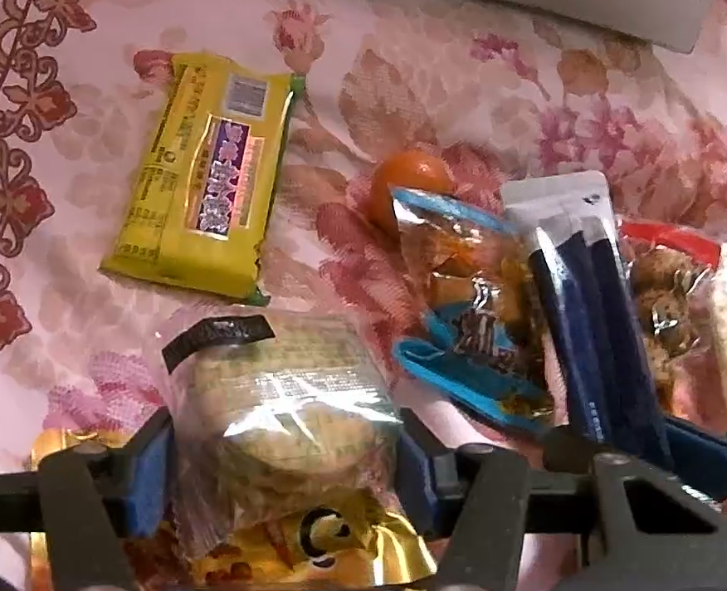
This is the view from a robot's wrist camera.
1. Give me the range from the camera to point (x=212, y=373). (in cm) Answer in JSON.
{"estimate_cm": 13.2}
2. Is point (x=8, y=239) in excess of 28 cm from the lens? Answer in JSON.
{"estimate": false}
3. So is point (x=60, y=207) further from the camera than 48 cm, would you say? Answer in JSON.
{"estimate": false}
